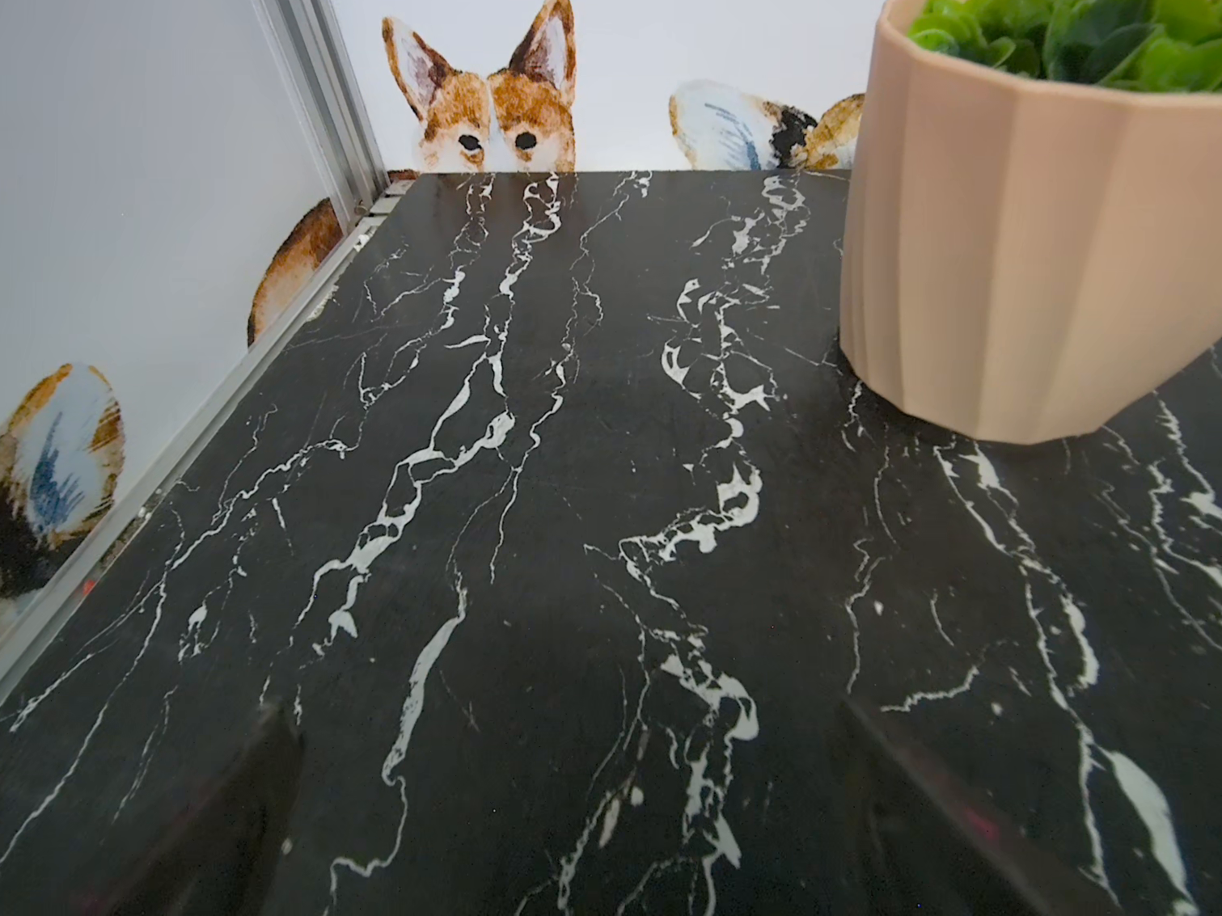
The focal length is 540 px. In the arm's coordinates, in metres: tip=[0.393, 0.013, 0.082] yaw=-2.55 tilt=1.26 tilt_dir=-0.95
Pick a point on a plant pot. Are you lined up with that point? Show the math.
Plant pot: at (1074, 226)
Going straight down, the gripper lands at: (594, 821)
Error right in the picture ≈ 0.133 m
Error up in the picture ≈ 0.100 m
Picture right, in the arm's axes = (cos(yaw), sin(yaw)) = (cos(-2.55), sin(-2.55)) = (-0.830, -0.558)
Picture up, in the arm's axes = (-sin(yaw), cos(yaw)) = (0.558, -0.830)
Move = error right · picture right + error up · picture up = 0.133 · (-0.830, -0.558) + 0.100 · (0.558, -0.830) = (-0.055, -0.157) m
Target = tip + move = (0.393, 0.013) + (-0.055, -0.157) = (0.338, -0.144) m
Distance to move = √((-0.055)² + (-0.157)²) = 0.166 m
Lined up (within 0.02 m)? 0.166 ≥ 0.02, so no
